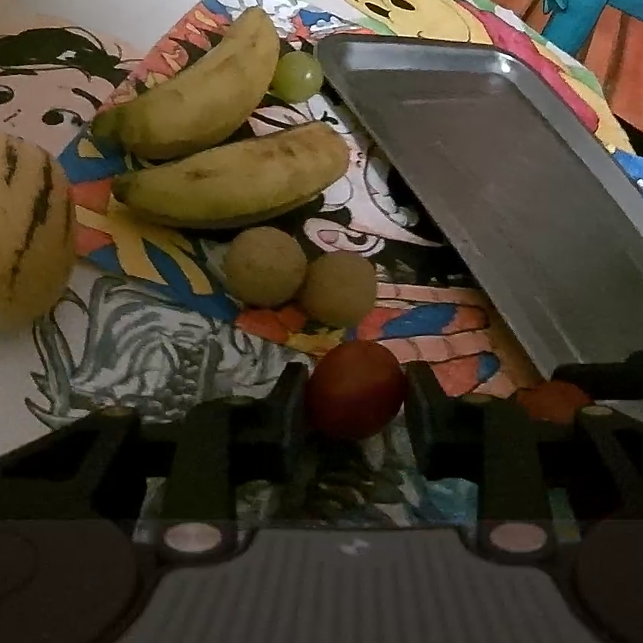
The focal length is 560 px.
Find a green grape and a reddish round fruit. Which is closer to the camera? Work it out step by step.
Green grape: pixel (298, 79), depth ≈ 26.5 cm
Reddish round fruit: pixel (356, 390), depth ≈ 14.0 cm
Comparison: 14.0 < 26.5
Closer: reddish round fruit
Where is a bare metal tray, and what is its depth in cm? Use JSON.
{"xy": [589, 278], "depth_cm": 28.1}
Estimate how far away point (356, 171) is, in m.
0.258
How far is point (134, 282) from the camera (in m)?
0.165
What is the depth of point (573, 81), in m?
0.522
